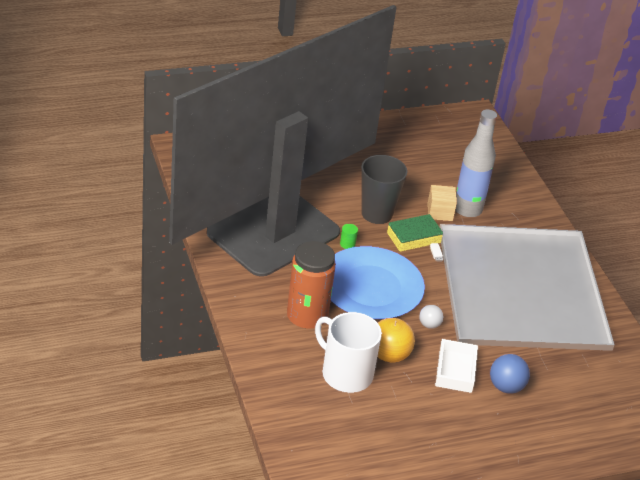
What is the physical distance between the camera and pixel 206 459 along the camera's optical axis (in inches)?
116.75

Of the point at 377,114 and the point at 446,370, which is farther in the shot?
the point at 377,114

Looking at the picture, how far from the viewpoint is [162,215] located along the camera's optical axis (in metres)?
2.881

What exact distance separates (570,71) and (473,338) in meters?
1.709

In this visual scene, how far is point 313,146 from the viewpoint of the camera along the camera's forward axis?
8.067 ft

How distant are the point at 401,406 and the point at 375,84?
631 millimetres

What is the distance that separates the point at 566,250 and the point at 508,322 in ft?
0.831

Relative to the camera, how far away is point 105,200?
3.601 metres

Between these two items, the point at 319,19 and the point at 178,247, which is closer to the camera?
the point at 178,247

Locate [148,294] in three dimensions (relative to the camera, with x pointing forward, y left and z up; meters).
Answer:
(3.027, 0.393, -0.125)

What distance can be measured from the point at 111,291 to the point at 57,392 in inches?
14.15

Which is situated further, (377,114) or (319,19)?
(319,19)

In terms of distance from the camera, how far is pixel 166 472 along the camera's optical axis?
292.7 cm

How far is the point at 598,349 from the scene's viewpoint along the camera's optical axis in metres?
2.380

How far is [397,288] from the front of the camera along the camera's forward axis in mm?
2445

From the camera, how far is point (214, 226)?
99.04 inches

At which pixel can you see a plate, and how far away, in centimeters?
(375,282), 245.1 centimeters

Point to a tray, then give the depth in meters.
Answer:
(456,366), 2.310 meters

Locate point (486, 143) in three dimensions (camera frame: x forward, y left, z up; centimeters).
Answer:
(252.4, -31.8, 18.4)
